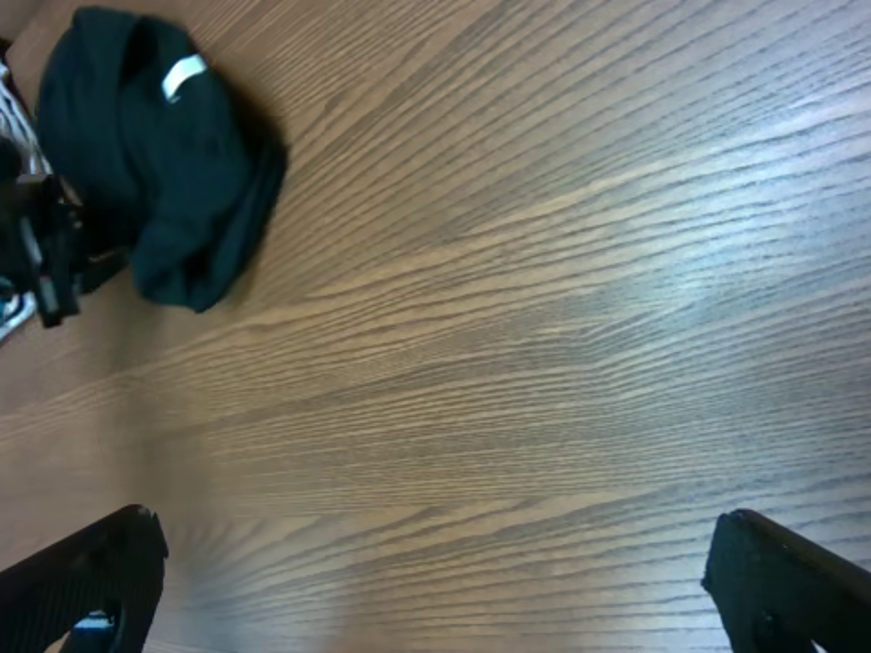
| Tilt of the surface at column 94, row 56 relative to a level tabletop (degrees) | 2° |
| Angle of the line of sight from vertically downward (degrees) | 34° |
